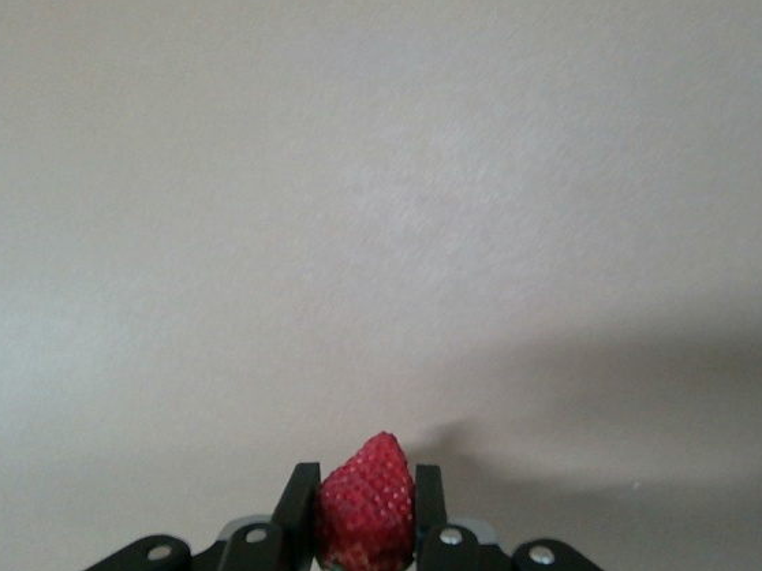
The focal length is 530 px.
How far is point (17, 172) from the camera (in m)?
0.233
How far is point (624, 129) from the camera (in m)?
0.157
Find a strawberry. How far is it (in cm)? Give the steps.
Pixel: (365, 510)
Edge pixels: (314, 512), (414, 512)
Apparent size = 414 - 314 = 100 px
Actual size ≈ 2.5 cm
Distance = focal length * actual size / apparent size = 530 * 2.5 / 100 = 13.2 cm
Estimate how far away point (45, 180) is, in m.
0.228
